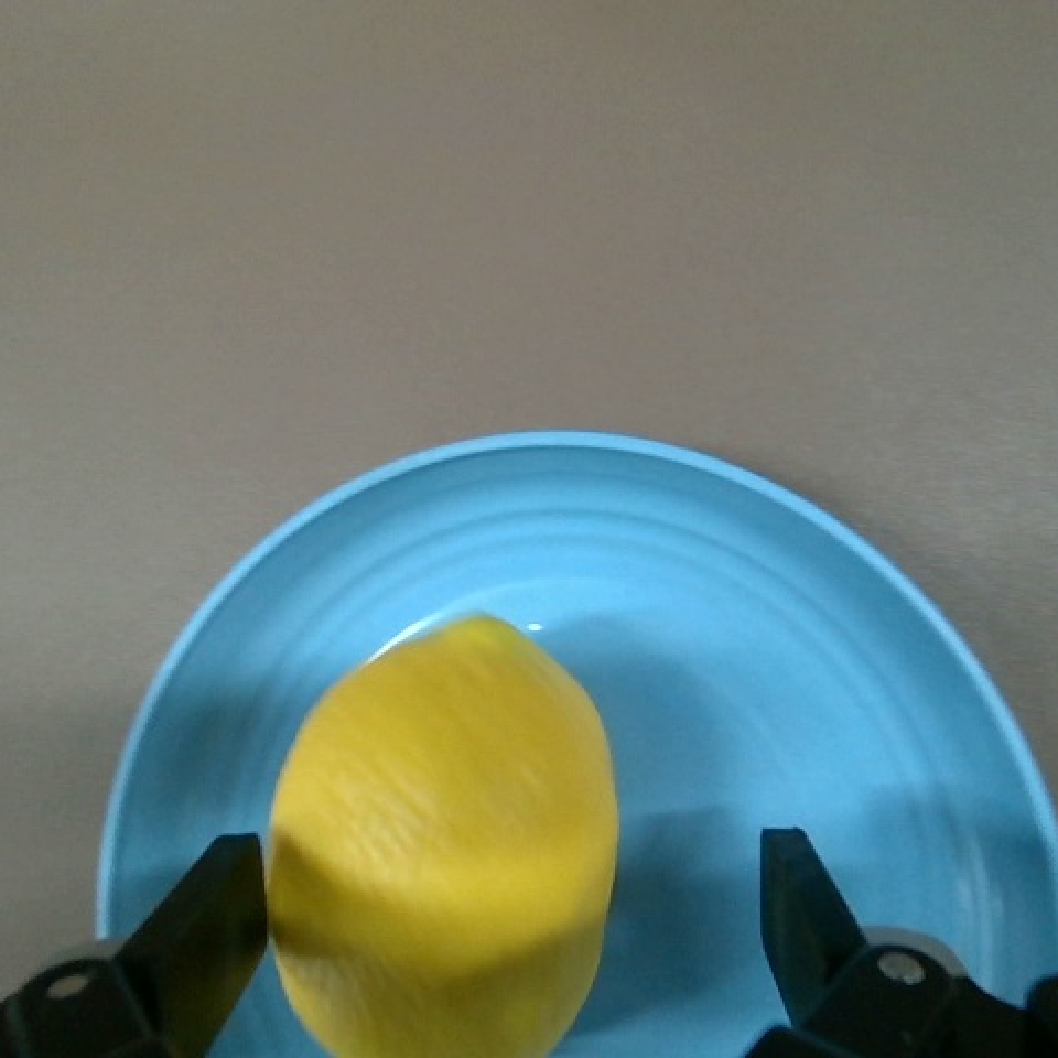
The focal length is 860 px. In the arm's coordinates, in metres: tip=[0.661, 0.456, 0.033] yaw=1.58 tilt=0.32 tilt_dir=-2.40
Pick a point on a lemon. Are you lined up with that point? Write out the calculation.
Lemon: pixel (446, 827)
Going straight down, the gripper lands at: (515, 843)
Error right in the image: about -0.002 m
Error up in the image: about 0.009 m
Image right, in the arm's axes = (cos(yaw), sin(yaw)) = (cos(1.58), sin(1.58)) = (-0.009, 1.000)
Image up, in the arm's axes = (-sin(yaw), cos(yaw)) = (-1.000, -0.009)
Move = error right * image right + error up * image up = -0.002 * (-0.009, 1.000) + 0.009 * (-1.000, -0.009) = (-0.009, -0.002) m
New position = tip + move = (0.661, 0.456) + (-0.009, -0.002) = (0.652, 0.454) m
Length of the move = sqrt((-0.009)^2 + (-0.002)^2) = 0.009 m
Lined up (within 0.02 m)? 0.009 < 0.02, so yes
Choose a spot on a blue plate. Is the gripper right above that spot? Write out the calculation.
Blue plate: pixel (790, 664)
Going straight down, the gripper lands at: (515, 843)
Error right in the image: about 0.053 m
Error up in the image: about 0.033 m
Image right, in the arm's axes = (cos(yaw), sin(yaw)) = (cos(1.58), sin(1.58)) = (-0.009, 1.000)
Image up, in the arm's axes = (-sin(yaw), cos(yaw)) = (-1.000, -0.009)
Move = error right * image right + error up * image up = 0.053 * (-0.009, 1.000) + 0.033 * (-1.000, -0.009) = (-0.033, 0.053) m
New position = tip + move = (0.661, 0.456) + (-0.033, 0.053) = (0.628, 0.509) m
Length of the move = sqrt((-0.033)^2 + 0.053^2) = 0.062 m
Lined up (within 0.02 m)? 0.062 >= 0.02, so no
